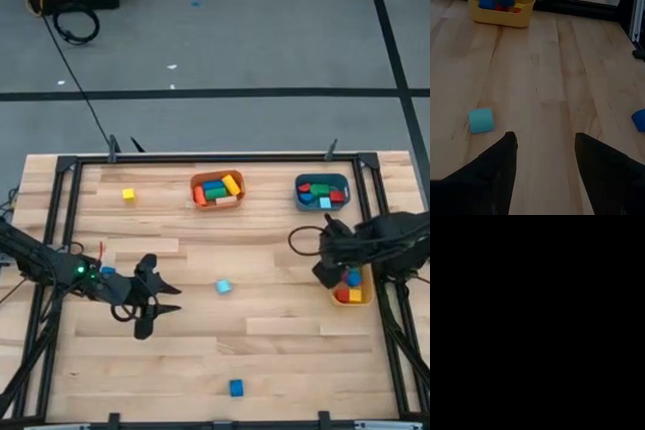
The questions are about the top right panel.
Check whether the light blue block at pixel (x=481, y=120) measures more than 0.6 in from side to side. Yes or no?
yes
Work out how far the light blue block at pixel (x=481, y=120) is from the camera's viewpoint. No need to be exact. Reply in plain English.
Looks like 10 in.
